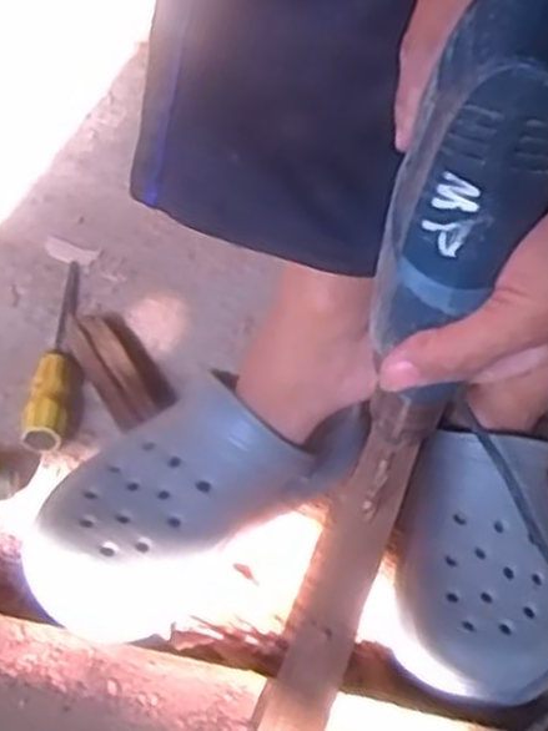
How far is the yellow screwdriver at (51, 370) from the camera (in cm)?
76.4
